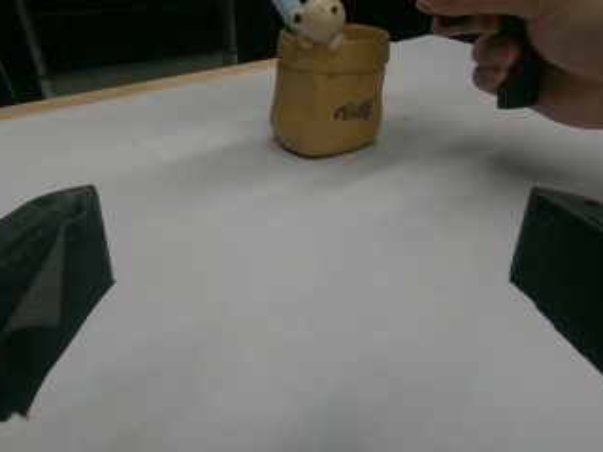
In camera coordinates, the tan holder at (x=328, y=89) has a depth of 26.7 cm.
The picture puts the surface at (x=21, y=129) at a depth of 32.6 cm.
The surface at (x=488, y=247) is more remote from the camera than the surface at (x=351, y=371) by 6.5 cm.
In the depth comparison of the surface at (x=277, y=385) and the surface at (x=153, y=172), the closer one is the surface at (x=277, y=385).
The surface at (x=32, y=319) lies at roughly 6.3 cm from the camera.
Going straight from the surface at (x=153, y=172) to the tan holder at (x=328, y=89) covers 12.9 cm.
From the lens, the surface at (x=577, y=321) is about 7.8 cm away.
